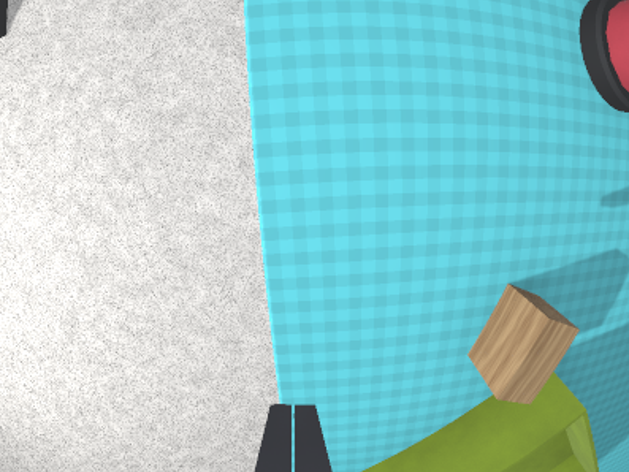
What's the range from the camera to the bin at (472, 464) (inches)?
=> Estimated at 8.3 inches.
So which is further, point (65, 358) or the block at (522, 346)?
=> The more distant is point (65, 358).
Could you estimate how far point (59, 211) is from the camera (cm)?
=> It's about 109.3 centimeters away.
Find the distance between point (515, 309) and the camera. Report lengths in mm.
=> Roughly 204 millimeters from the viewpoint.
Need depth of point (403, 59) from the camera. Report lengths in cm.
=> Around 17.9 centimeters.
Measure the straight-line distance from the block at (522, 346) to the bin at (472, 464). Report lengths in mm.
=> Somewhere around 104 millimeters.
